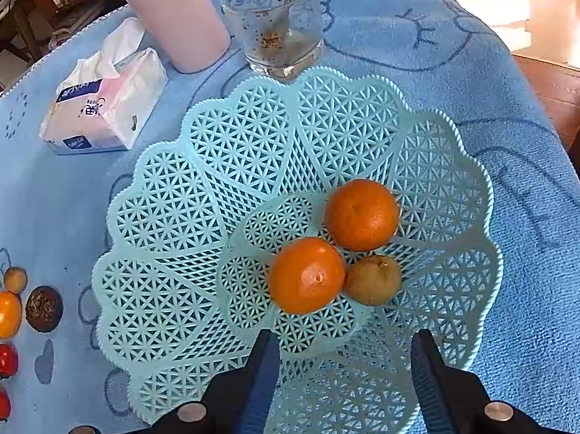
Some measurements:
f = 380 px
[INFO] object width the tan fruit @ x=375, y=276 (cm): 2.8
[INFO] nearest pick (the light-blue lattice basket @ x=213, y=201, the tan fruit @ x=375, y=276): tan fruit
